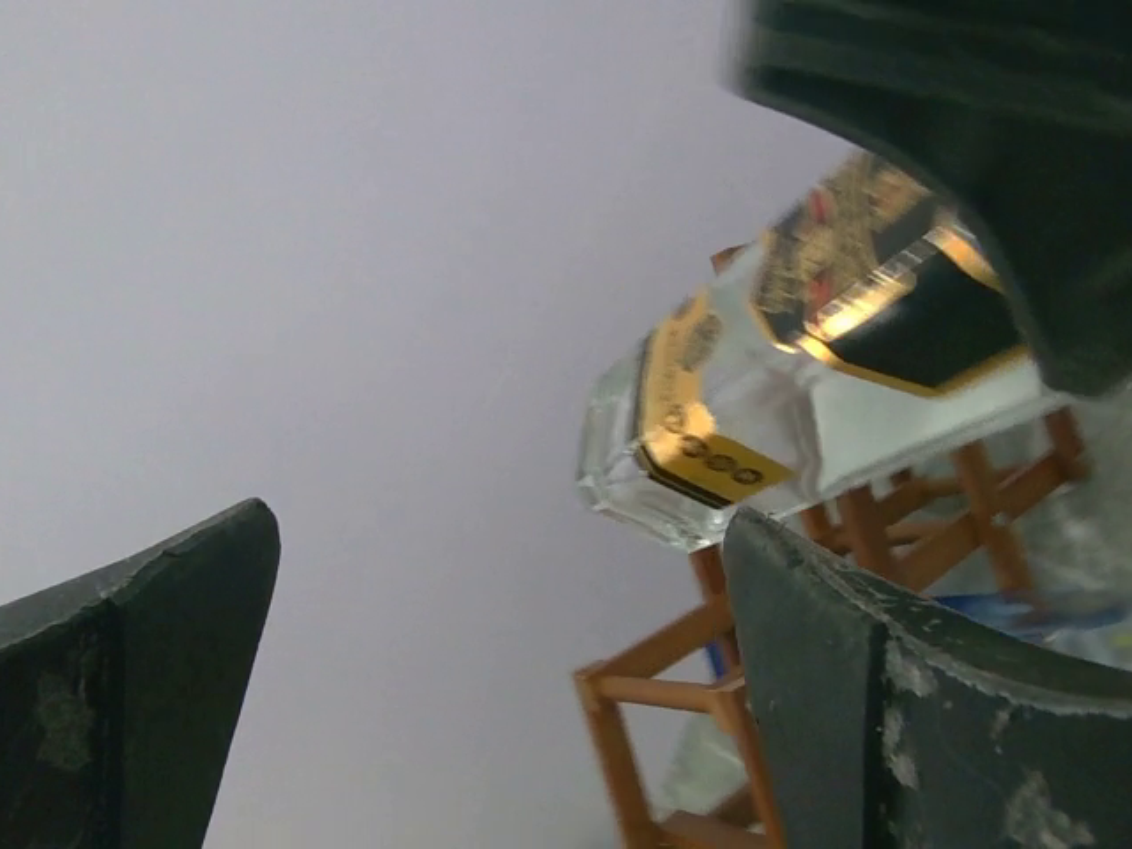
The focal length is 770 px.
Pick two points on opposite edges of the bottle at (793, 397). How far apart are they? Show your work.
True size ≈ 8.0 cm
Edges: (716, 261), (846, 488)
Apparent size = √((846 - 716)² + (488 - 261)²) = 262 px
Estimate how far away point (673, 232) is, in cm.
69.1
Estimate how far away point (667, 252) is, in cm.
68.9
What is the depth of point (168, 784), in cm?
10.5
